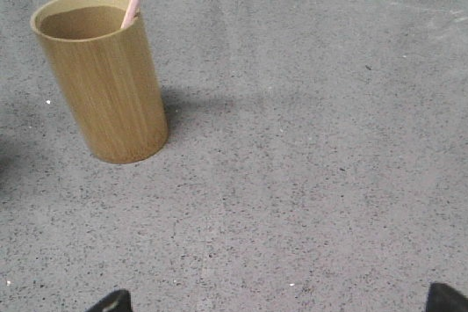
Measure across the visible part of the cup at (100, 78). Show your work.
True size: about 7.8 cm
Endpoints: (64, 96), (150, 54)
Apparent size = sqrt((150 - 64)^2 + (96 - 54)^2) = 96 px
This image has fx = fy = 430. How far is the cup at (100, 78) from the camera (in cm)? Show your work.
Depth = focal length * true size / apparent size = 430 * 7.8 / 96 = 34.9 cm
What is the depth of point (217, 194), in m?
0.394
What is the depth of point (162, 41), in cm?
55.6
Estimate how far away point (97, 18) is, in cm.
37.4
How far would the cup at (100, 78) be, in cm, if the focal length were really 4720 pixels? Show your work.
Depth = focal length * true size / apparent size = 4720 * 7.8 / 96 = 383.5 cm
